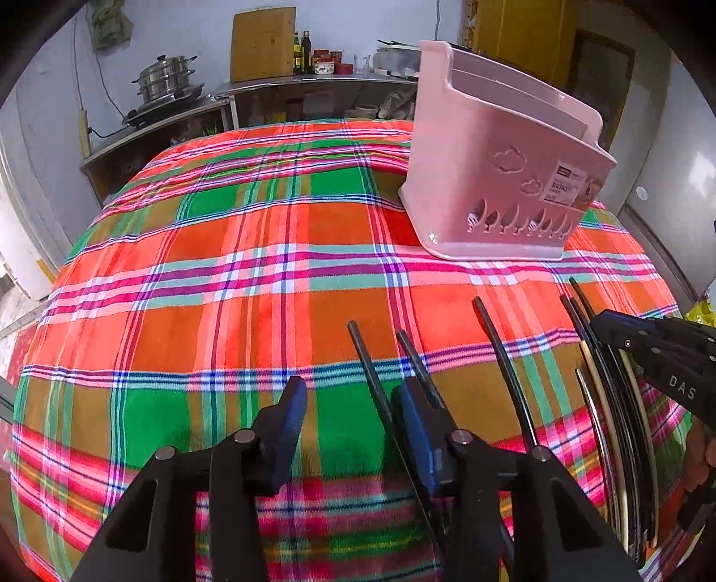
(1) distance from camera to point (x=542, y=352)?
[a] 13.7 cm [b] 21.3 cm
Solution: [a]
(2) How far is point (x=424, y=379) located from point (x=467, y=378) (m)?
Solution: 0.023 m
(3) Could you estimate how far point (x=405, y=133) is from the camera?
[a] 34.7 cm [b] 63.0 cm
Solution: [a]
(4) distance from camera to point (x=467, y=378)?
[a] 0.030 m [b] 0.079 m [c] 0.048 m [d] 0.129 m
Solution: [d]
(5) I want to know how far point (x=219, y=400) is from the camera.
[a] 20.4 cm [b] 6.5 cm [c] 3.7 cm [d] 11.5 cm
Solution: [d]
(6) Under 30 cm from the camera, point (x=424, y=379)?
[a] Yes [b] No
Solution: [a]
